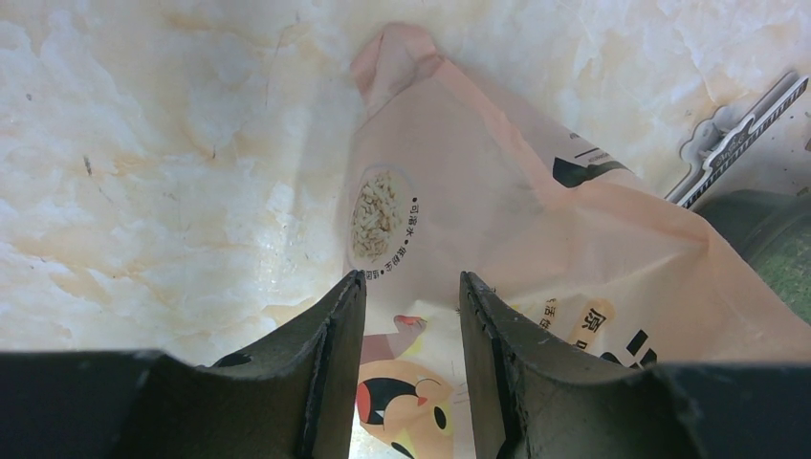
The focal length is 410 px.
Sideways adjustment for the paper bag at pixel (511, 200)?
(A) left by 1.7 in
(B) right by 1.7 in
B
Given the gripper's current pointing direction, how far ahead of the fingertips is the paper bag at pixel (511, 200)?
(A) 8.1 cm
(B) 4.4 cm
B
